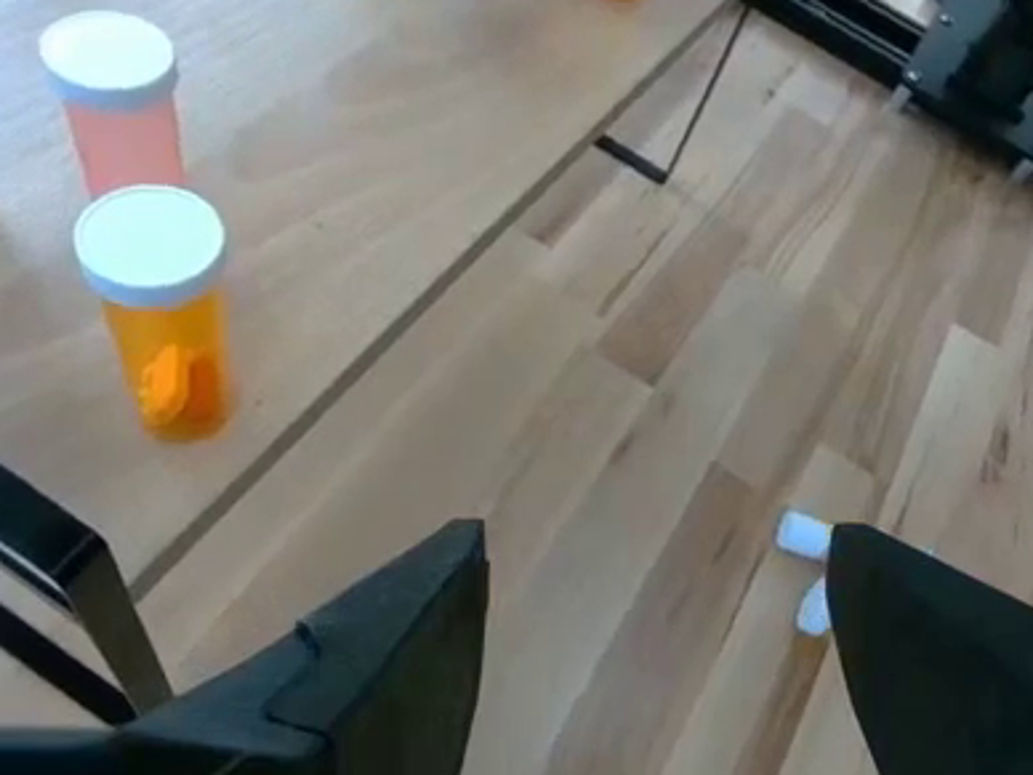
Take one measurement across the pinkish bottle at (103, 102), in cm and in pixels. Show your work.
Physical size ~ 2.2 cm
Edges: (66, 107), (171, 93)
Apparent size = sqrt((171 - 66)**2 + (107 - 93)**2) = 106 px
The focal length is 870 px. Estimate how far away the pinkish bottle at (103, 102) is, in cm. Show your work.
Distance = focal length * physical size / apparent size = 870 * 2.2 / 106 = 18.1 cm
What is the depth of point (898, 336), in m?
0.515
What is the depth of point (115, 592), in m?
0.173
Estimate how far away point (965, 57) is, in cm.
64.3
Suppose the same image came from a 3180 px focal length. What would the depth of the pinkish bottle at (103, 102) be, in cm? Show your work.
Distance = focal length * physical size / apparent size = 3180 * 2.2 / 106 = 66.0 cm
